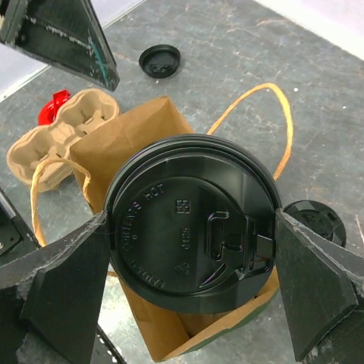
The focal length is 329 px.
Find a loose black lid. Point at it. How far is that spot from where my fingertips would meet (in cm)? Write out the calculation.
Where the fingertips would meet: at (192, 220), depth ≈ 15.0 cm
Loose black lid: at (159, 61), depth ≈ 72.2 cm
Ahead = object depth - fingertip depth = 72.2 - 15.0 = 57.2 cm
Right of the fingertips ≈ -7.9 cm
Down from the fingertips ≈ -28.6 cm
Total distance = sqrt(ahead^2 + right^2 + down^2) = sqrt(57.2^2 + (-7.9)^2 + (-28.6)^2) = 64.4 cm
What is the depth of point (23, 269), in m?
0.084
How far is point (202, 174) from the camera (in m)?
0.144
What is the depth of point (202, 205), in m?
0.146
